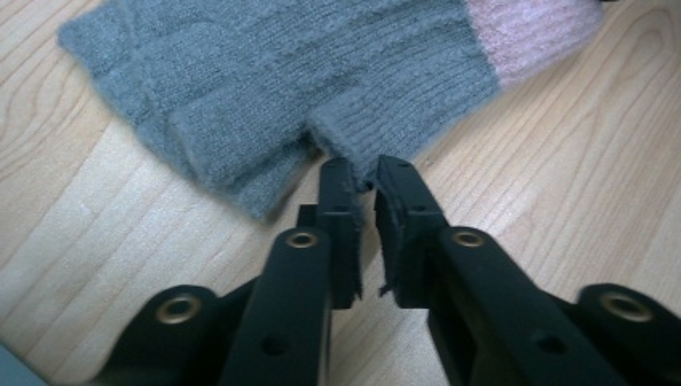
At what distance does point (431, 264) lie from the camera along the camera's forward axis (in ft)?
0.249

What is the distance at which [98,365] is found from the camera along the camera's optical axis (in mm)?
96

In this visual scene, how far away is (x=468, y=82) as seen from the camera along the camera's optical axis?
0.358 feet

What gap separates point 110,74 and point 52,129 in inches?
1.21

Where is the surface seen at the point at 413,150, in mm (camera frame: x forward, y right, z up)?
(105, 22, 13)

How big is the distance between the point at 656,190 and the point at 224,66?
0.156 meters

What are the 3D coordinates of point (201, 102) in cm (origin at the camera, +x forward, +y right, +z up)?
(9.8, -3.9, 2.6)

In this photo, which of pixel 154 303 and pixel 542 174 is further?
pixel 542 174

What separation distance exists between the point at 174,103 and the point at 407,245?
0.247 feet

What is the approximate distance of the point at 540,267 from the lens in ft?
0.375

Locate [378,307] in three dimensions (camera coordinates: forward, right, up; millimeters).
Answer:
(106, 11, -35)

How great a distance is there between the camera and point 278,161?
0.103 metres

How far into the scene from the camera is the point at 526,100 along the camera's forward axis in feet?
0.434

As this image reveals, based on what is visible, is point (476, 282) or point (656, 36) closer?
point (476, 282)

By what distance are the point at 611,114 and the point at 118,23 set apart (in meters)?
0.176

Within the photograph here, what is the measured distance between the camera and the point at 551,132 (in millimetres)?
129

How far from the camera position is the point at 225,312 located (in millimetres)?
62

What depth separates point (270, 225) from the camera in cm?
11.0

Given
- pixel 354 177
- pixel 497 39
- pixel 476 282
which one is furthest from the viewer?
pixel 497 39

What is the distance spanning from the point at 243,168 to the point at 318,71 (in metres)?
0.039

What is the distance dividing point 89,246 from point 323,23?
0.336 feet

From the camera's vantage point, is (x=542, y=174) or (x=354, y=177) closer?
(x=354, y=177)

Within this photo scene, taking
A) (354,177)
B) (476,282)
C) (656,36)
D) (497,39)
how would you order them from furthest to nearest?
(656,36), (497,39), (354,177), (476,282)
